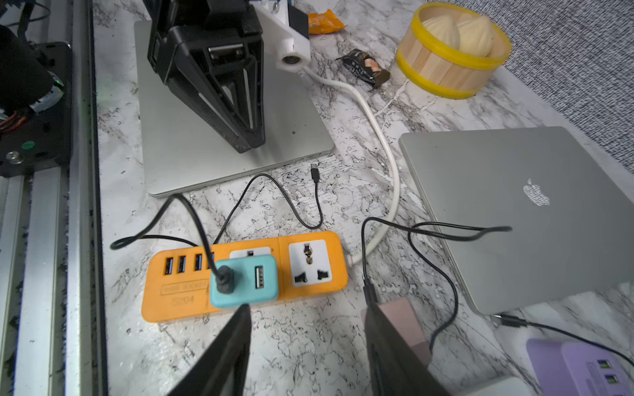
Question: In the direction the gripper is pointing, how far off is the teal adapter at (243, 281)?
Answer: 0.036 meters.

Question: How far should the hand move laterally to line up with the teal adapter at (243, 281)?
Answer: Left 0.041 meters.

